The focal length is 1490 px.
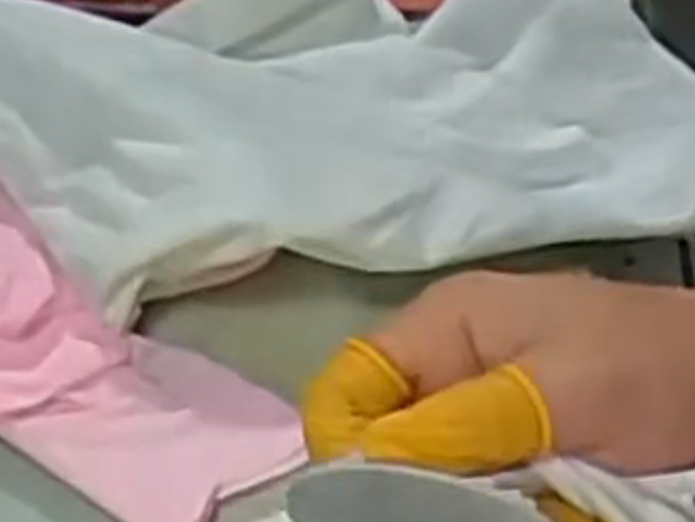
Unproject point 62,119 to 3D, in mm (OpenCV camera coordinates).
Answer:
(-84, -41, 438)

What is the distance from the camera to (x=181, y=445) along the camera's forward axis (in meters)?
0.39

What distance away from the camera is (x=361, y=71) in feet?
1.52

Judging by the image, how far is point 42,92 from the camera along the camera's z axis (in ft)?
1.45

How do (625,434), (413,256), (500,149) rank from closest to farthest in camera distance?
(625,434)
(413,256)
(500,149)

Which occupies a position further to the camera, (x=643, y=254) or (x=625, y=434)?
(x=643, y=254)

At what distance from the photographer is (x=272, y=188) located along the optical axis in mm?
416

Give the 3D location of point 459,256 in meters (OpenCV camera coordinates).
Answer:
(0.032, -0.001, 0.422)

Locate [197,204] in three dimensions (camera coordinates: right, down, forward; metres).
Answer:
(-0.040, -0.015, 0.397)

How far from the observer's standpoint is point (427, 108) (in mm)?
457

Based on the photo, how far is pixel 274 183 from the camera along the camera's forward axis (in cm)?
41.8

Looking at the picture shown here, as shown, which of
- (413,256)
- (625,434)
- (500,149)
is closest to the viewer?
(625,434)

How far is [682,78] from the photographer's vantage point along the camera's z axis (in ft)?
1.60

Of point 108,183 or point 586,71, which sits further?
point 586,71

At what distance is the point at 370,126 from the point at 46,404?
130mm

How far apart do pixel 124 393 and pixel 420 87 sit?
0.14 metres

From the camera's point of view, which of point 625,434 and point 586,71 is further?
point 586,71

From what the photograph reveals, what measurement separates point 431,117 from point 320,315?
7.0cm

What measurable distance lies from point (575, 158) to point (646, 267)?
1.60 inches

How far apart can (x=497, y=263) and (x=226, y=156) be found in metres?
0.08

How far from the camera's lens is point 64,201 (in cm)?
43.3

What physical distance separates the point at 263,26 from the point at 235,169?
76 mm

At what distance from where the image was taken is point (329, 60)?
0.47 metres
